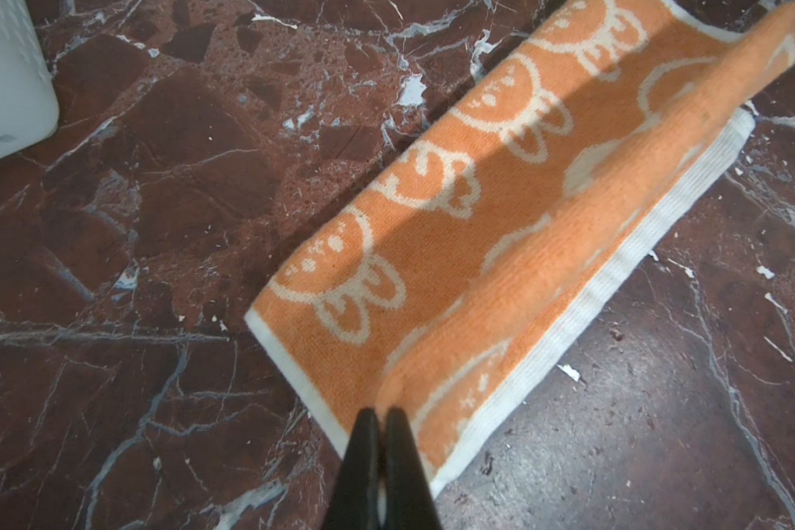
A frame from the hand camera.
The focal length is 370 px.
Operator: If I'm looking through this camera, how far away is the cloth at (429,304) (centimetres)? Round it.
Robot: 16 centimetres
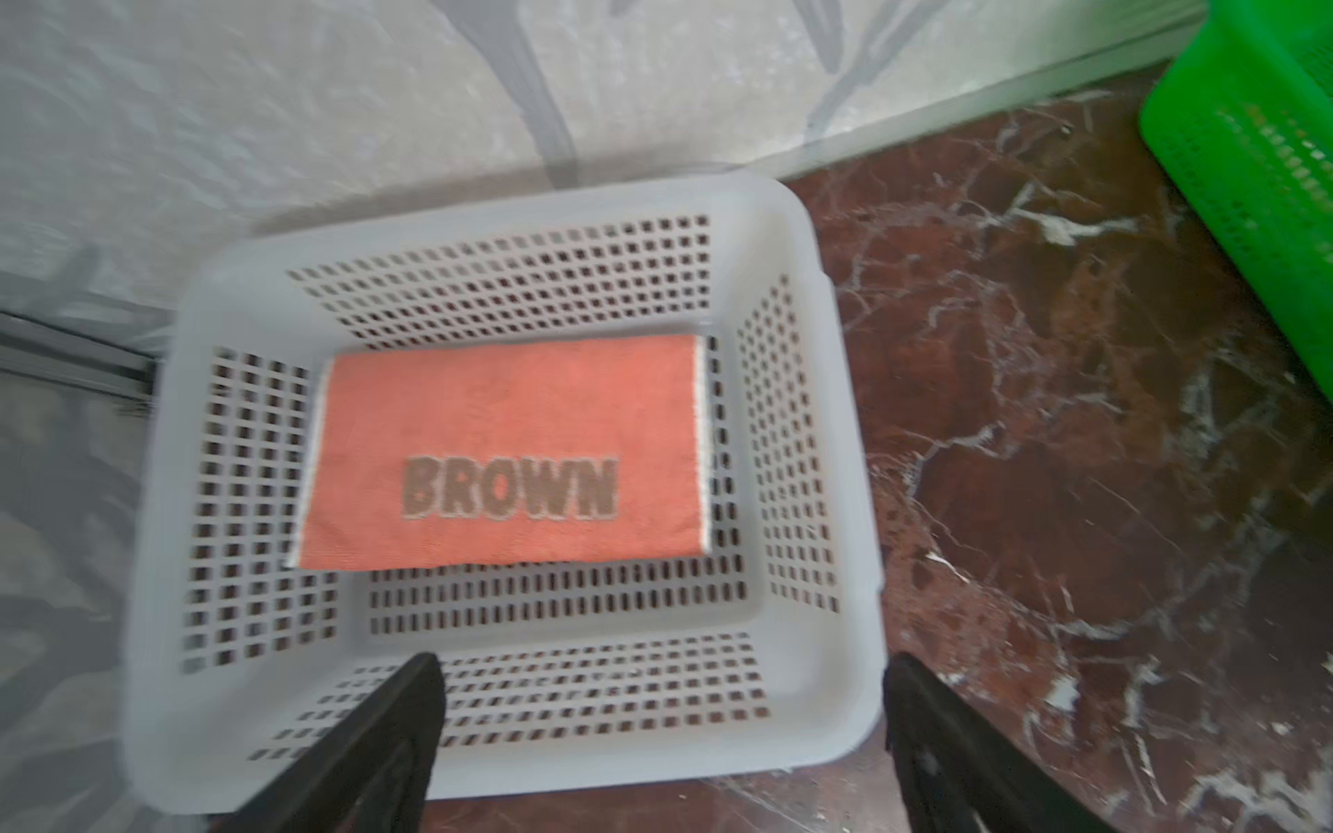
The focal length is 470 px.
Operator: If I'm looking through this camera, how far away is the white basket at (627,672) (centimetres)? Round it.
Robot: 26 centimetres
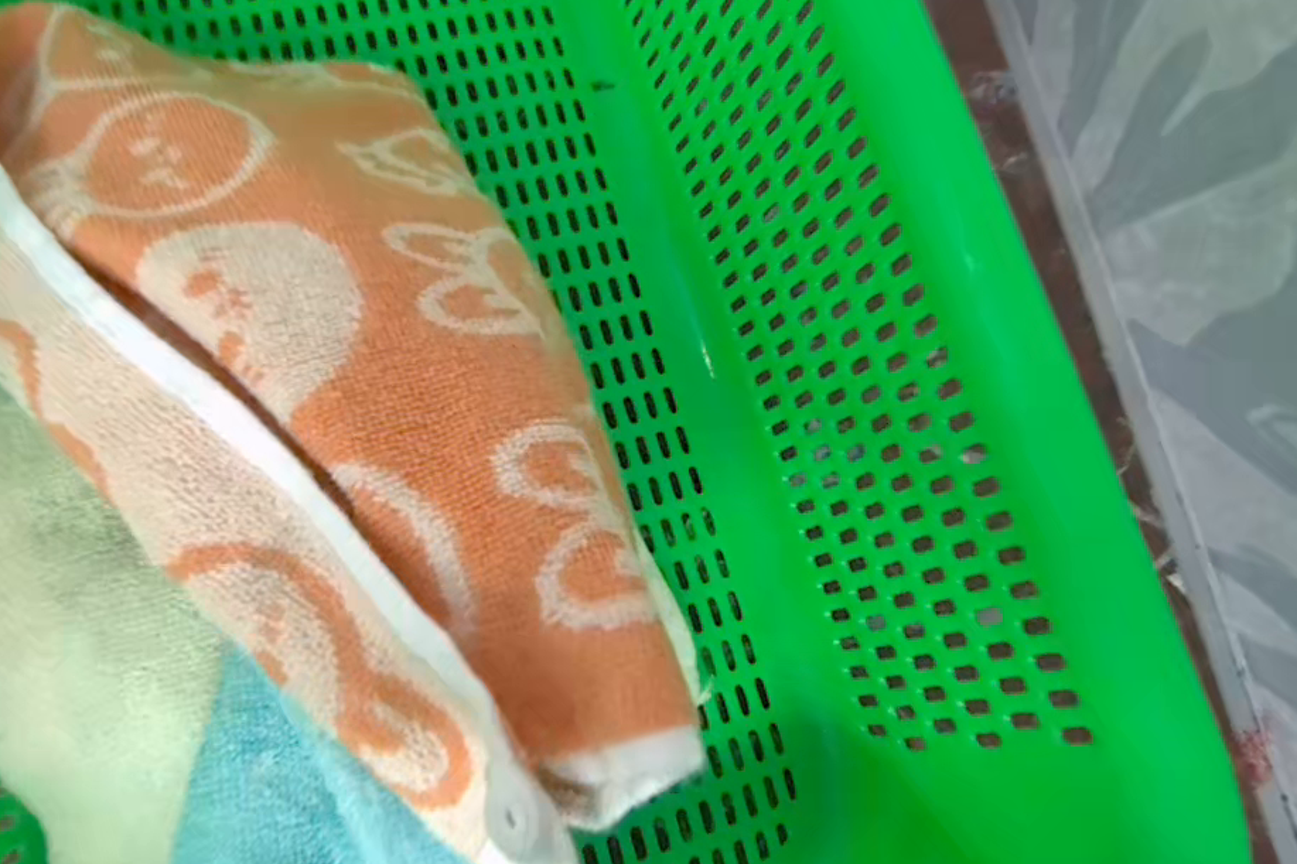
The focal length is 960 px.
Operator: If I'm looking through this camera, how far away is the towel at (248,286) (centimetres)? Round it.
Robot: 18 centimetres
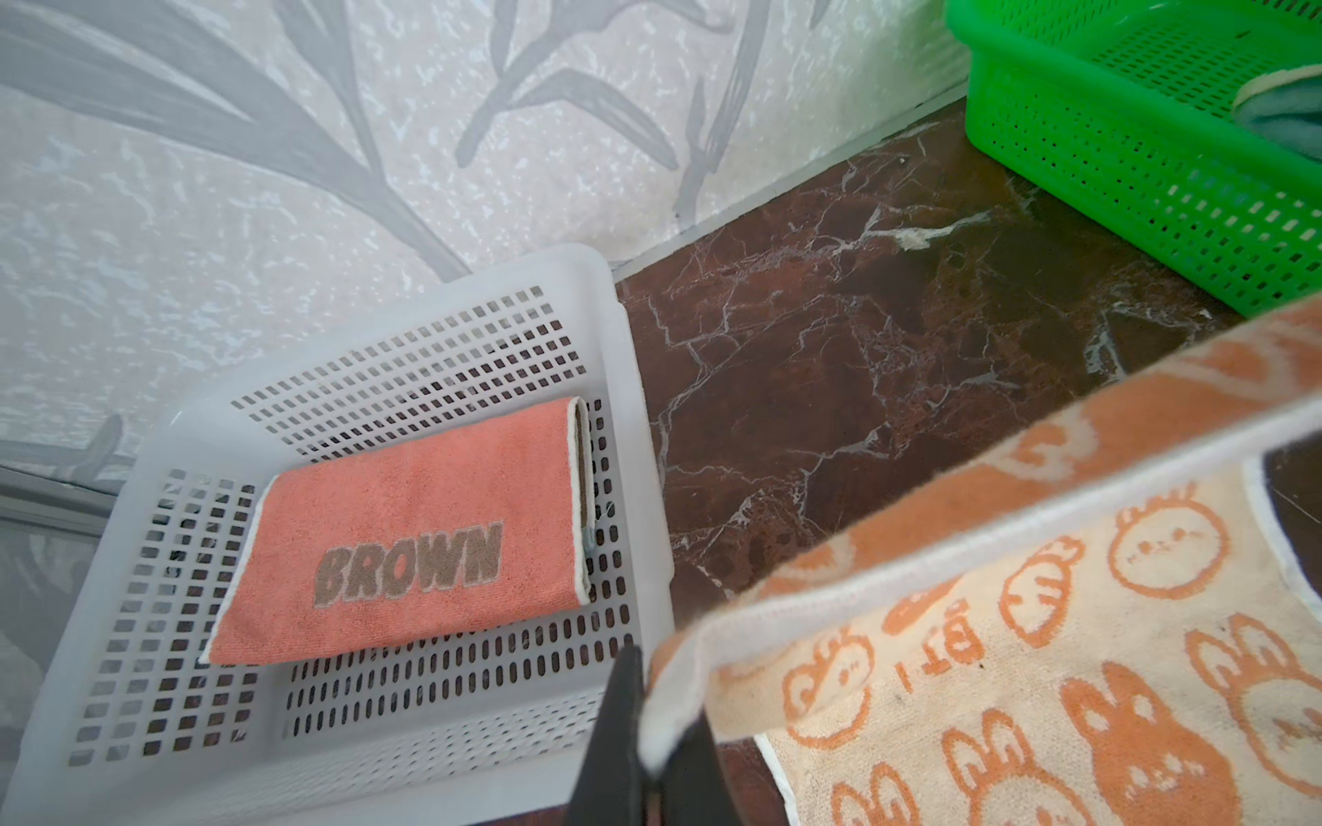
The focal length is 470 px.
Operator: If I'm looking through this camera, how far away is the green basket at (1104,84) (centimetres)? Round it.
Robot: 24 centimetres
